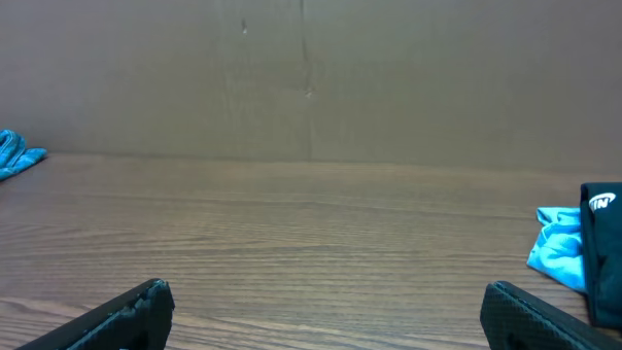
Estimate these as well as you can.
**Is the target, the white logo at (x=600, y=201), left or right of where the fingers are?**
right

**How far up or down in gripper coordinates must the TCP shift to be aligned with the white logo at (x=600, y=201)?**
9.9 centimeters down

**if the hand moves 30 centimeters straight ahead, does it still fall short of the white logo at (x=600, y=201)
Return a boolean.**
false

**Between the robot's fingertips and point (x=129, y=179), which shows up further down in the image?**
the robot's fingertips

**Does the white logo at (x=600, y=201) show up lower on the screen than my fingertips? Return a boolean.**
false

